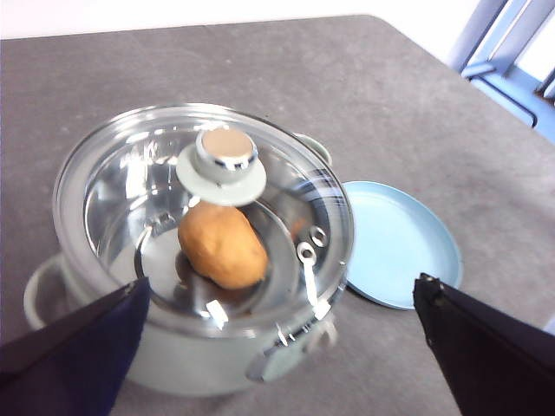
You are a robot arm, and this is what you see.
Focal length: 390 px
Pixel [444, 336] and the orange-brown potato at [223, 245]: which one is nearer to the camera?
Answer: Pixel [444, 336].
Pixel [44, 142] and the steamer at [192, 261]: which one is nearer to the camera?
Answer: The steamer at [192, 261].
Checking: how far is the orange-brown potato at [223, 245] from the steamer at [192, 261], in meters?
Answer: 0.044 m.
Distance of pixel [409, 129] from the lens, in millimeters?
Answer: 746 mm.
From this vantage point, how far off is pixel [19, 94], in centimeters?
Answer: 54.1 cm.
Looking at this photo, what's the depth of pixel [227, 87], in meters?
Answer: 0.682 m.
